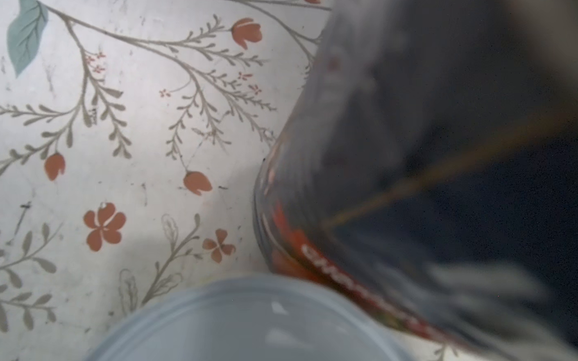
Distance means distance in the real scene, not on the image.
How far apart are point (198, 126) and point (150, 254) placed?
54 mm

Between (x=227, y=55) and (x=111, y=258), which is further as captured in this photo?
(x=227, y=55)

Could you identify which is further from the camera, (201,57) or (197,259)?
(201,57)

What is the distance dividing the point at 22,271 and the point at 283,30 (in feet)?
0.49

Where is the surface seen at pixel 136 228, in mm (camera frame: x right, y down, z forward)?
(-61, 18, 101)

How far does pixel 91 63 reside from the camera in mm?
115

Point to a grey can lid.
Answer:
(242, 359)

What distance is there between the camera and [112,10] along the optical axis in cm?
12.5

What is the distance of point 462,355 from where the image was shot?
0.12 metres

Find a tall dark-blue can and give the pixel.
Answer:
(454, 147)

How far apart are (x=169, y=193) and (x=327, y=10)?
11.9 cm

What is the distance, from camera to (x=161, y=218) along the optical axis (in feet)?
0.34

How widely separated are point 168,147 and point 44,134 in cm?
5.1

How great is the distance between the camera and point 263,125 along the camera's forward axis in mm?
126

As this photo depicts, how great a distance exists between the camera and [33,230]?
3.61 inches

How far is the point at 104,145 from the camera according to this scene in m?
0.11

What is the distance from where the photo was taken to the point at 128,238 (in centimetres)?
9.9

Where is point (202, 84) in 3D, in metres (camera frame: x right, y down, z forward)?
(-0.040, -0.041, 0.125)

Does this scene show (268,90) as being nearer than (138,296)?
No
